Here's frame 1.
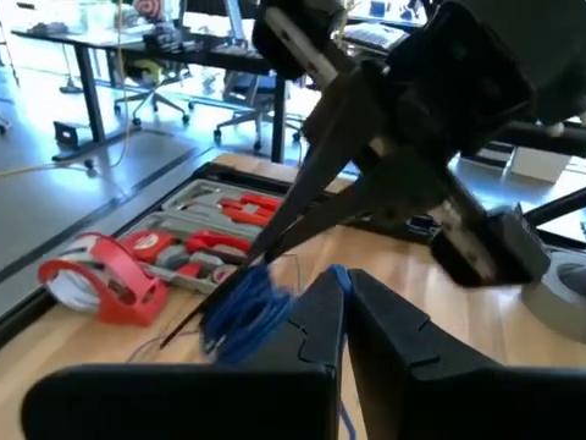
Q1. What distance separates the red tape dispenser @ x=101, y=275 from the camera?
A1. 443 millimeters

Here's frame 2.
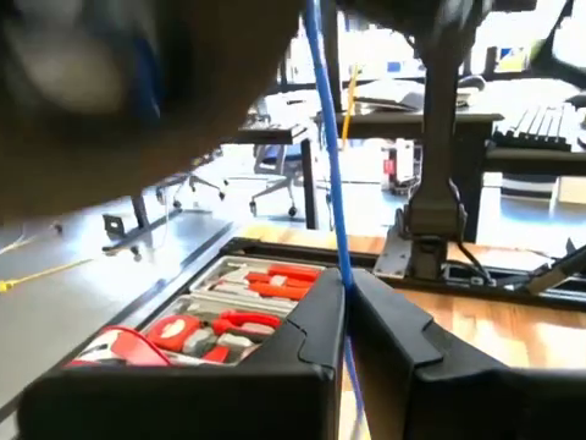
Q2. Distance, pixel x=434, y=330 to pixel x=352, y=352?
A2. 30 millimeters

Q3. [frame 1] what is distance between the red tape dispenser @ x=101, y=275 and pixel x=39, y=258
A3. 1717 millimeters

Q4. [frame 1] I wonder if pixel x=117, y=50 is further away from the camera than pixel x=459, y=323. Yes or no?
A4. Yes

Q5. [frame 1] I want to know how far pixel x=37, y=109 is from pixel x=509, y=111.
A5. 4259 millimeters

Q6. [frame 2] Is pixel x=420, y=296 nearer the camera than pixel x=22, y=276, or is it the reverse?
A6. Pixel x=420, y=296

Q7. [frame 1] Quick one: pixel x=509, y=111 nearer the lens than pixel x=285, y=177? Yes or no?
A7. Yes

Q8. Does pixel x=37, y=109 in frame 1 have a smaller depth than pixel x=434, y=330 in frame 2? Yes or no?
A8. No

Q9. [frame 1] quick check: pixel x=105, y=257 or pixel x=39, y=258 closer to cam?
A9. Pixel x=105, y=257

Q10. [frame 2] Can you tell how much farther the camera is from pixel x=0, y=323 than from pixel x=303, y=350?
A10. 1921 millimeters

